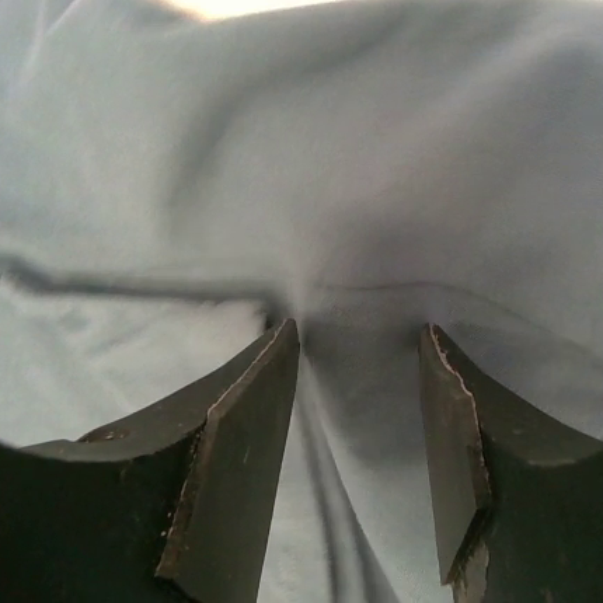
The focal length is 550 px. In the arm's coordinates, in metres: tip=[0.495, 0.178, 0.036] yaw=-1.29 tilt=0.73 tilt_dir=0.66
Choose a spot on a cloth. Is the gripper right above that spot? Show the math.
Cloth: pixel (578, 183)
Where the gripper would land: (371, 323)
Error right in the image ≈ 0.054 m
Error up in the image ≈ 0.042 m
Image right, in the arm's axes = (cos(yaw), sin(yaw)) = (cos(-1.29), sin(-1.29)) = (0.277, -0.961)
Image up, in the arm's axes = (-sin(yaw), cos(yaw)) = (0.961, 0.277)
Move = error right × image right + error up × image up = 0.054 × (0.277, -0.961) + 0.042 × (0.961, 0.277) = (0.055, -0.040) m
Goal = tip + move = (0.495, 0.178) + (0.055, -0.040) = (0.550, 0.138) m
Distance to move = √(0.055² + (-0.040)²) = 0.068 m
Lined up (within 0.02 m)? 0.068 ≥ 0.02, so no
